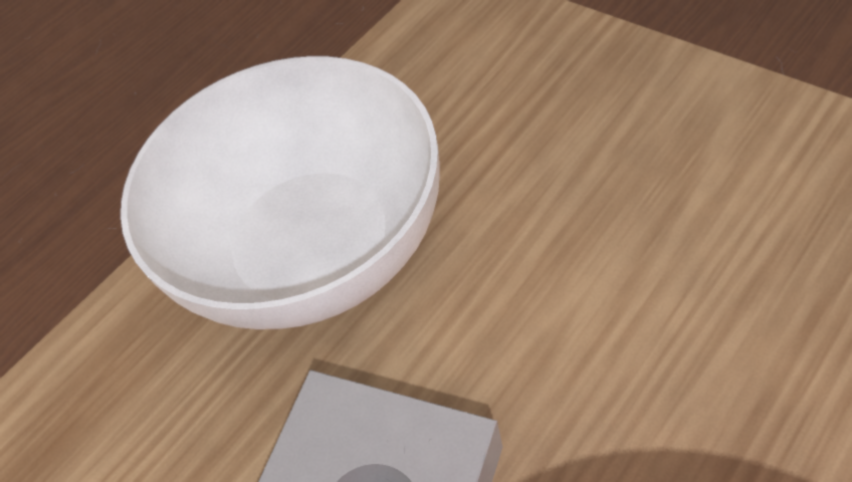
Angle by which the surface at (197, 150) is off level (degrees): 66 degrees
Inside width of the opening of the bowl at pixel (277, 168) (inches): 4.5in
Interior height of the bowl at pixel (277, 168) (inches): 1.6in
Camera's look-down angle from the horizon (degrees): 54 degrees
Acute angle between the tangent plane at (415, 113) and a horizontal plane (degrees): 84 degrees
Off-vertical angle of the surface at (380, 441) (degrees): 90 degrees
